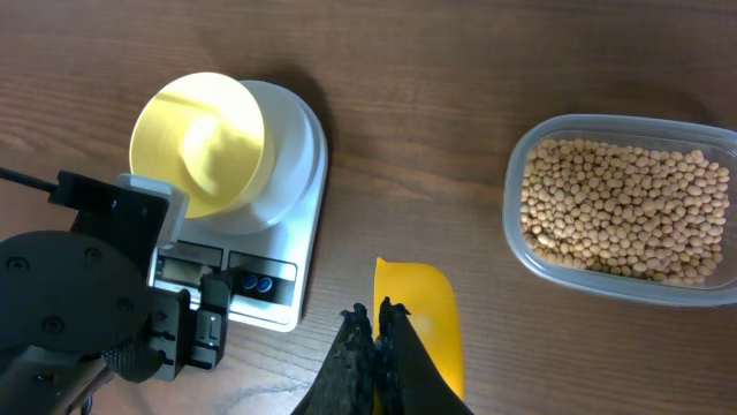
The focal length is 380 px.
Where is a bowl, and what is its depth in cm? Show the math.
Location: (200, 145)
Edge pixels: (151, 99), (261, 189)
Apparent size = sqrt((261 - 151)**2 + (189 - 99)**2) = 142 px
Actual size ~ 12.1 cm
Distance = focal length * actual size / apparent size = 380 * 12.1 / 142 = 32.4 cm
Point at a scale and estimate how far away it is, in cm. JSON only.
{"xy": [257, 238], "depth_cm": 33.6}
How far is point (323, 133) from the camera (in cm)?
34.7
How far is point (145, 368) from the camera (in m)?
0.237
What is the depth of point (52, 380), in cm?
14.2
